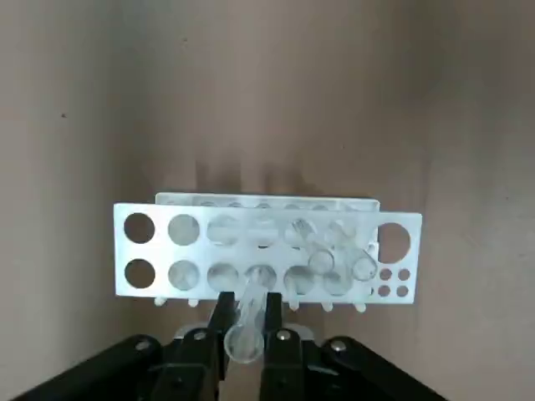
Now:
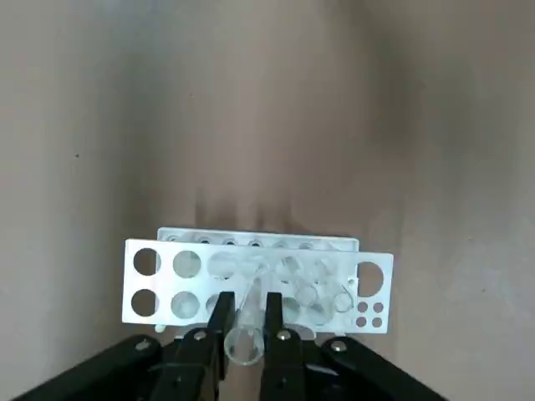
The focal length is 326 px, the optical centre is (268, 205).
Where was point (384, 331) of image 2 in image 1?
[411, 300]
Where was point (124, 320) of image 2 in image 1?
[118, 293]
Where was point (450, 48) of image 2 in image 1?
out of view
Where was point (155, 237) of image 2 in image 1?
[152, 203]
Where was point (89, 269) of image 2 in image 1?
[86, 239]
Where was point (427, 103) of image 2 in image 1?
[460, 37]
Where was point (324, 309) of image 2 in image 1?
[342, 278]
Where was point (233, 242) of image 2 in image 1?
[238, 206]
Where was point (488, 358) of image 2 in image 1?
[522, 327]
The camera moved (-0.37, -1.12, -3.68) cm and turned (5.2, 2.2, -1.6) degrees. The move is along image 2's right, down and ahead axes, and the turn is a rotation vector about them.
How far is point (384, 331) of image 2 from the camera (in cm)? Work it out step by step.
Match in image 1: (411, 300)
Lens distortion: small
With the camera's turn undone = (411, 300) rotated by (-5.2, -2.2, 1.6) degrees = (397, 335)
Disparity in x = 397 − 384 = 13 px
Pixels from centre = 397 − 268 = 129 px
Depth = (focal length × move right − pixels from centre × move ahead) / disparity = (326 × (-0.37) − 129 × (-3.68)) / 13 = (-120.62 − (-474.72)) / 13 = 354.1 / 13 = 27.2 cm
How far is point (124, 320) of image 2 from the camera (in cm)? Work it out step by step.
Match in image 1: (118, 293)
Lens distortion: small
With the camera's turn undone = (118, 293) rotated by (-5.2, -2.2, 1.6) degrees = (95, 323)
Disparity in x = 95 − 124 = -29 px
Pixels from centre = 95 − 268 = -173 px
Depth = (focal length × move right − pixels from centre × move ahead) / disparity = (326 × (-0.37) − (-173) × (-3.68)) / (-29) = (-120.62 − 636.64) / (-29) = -757.26 / (-29) = 26.1 cm
